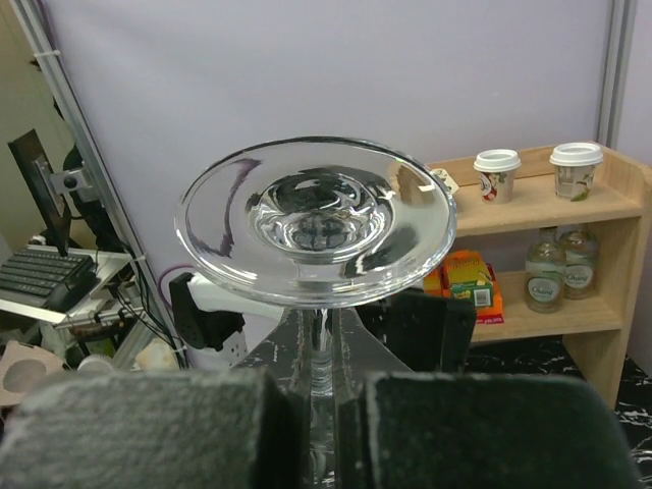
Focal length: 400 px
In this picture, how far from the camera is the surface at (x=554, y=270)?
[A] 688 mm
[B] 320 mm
A
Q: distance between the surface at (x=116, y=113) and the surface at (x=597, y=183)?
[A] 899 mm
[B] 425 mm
A
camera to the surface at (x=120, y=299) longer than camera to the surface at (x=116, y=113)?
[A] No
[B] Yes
B
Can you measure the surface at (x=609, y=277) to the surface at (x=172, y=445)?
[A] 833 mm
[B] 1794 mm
A
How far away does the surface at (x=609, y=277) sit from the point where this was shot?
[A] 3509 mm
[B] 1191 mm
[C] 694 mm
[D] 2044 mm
C
